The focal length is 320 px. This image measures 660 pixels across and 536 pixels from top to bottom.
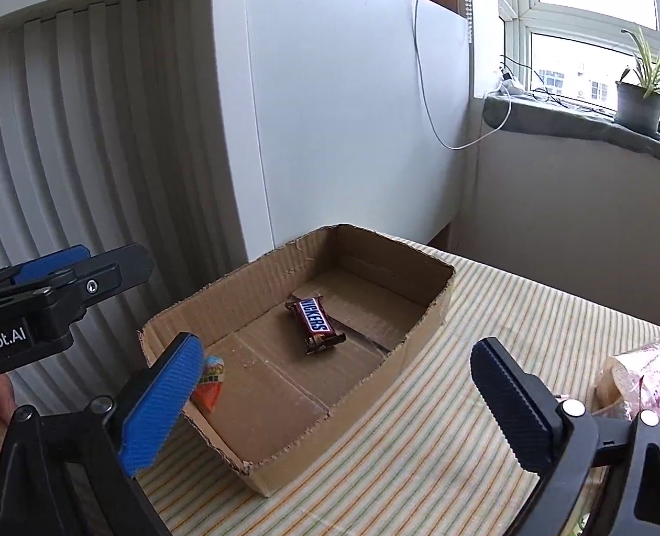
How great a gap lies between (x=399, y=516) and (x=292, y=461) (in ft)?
0.27

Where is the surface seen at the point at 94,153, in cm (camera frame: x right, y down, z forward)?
(-26.1, -12.1, 27.0)

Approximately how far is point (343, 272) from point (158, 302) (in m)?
0.26

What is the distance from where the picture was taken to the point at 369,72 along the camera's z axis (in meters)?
0.36

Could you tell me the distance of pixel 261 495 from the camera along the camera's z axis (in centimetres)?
18.2

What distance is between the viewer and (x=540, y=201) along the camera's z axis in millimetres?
640

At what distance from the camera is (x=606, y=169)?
488mm

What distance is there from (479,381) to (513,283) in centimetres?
31.5

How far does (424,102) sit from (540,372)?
0.46m

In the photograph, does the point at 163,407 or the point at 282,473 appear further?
the point at 282,473

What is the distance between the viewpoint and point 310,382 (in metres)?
0.27

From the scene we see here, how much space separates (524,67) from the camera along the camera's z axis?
3.277 ft

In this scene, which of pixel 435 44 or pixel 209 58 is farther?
pixel 435 44

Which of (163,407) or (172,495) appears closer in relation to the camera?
(163,407)

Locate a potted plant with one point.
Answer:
[640,93]

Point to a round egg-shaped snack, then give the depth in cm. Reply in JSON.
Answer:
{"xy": [210, 381], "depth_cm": 24.1}

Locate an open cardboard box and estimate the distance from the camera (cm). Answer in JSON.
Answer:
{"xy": [417, 339], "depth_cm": 25.3}

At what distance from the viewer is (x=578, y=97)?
0.92 metres

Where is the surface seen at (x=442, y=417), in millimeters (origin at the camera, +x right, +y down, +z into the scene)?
(89, 121, 228)

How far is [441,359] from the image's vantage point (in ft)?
0.92
